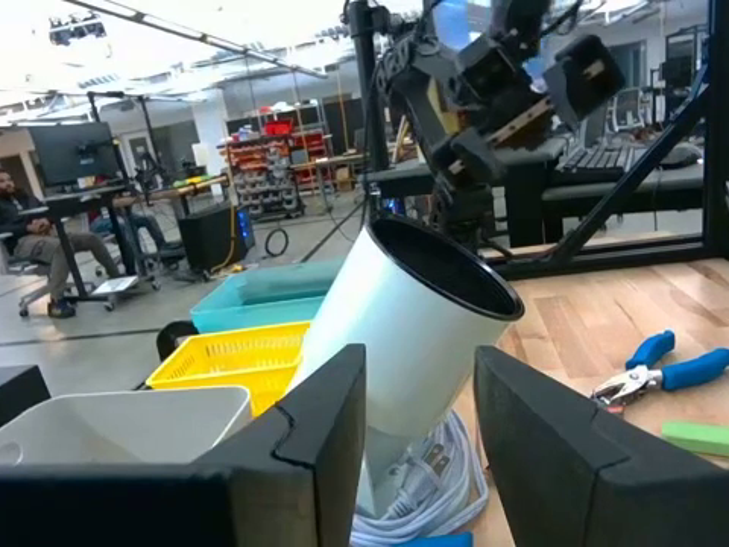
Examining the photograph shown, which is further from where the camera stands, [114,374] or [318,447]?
[114,374]

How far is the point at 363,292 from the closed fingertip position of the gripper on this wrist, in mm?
187

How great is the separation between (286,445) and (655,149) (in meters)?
0.85

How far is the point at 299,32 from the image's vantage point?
5.08 metres

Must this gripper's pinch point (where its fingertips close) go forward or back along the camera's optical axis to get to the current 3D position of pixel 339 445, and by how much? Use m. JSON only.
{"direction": "back", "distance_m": 0.035}

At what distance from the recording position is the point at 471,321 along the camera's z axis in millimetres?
277

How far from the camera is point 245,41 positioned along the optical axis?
515.3cm

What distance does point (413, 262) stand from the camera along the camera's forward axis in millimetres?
353

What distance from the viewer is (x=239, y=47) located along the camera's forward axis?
5.13 meters

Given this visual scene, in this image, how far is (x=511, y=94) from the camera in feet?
1.57

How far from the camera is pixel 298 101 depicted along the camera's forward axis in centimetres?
516.6

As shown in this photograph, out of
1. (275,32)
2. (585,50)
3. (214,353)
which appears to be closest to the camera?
(585,50)

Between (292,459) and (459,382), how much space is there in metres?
0.26

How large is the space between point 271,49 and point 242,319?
510.3cm

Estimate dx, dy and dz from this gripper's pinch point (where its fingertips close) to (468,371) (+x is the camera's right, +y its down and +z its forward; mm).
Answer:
(53, 41, 199)

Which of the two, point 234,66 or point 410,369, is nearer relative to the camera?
point 410,369

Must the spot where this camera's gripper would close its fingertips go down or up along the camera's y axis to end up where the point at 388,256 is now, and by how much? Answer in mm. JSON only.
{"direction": "up", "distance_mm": 30}

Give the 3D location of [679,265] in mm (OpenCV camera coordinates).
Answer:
(512, -13, 783)

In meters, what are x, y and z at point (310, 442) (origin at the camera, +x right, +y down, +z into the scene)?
(-0.007, 0.022, 0.064)

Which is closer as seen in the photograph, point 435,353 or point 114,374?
point 435,353

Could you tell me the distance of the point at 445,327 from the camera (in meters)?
0.28

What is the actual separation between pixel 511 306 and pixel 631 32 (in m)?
4.28

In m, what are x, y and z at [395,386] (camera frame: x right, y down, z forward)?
(0.019, 0.069, 0.300)

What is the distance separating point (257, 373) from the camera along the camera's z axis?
54.1 centimetres

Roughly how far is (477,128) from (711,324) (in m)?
0.38

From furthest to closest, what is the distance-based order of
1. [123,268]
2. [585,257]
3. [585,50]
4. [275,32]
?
[275,32] → [123,268] → [585,257] → [585,50]

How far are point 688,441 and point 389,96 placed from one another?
652mm
